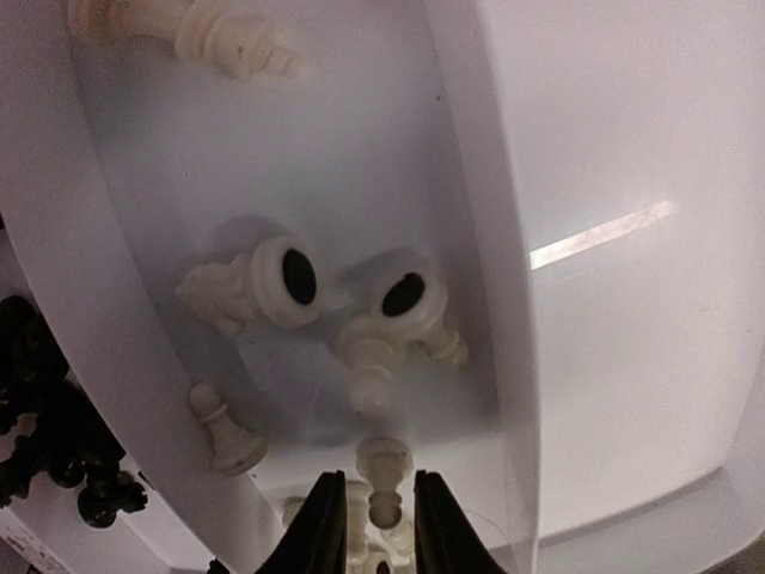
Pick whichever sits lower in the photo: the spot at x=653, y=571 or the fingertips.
the spot at x=653, y=571
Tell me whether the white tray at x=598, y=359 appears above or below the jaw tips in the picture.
above
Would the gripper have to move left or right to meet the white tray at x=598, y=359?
right
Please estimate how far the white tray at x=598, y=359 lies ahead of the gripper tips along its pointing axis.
16 mm
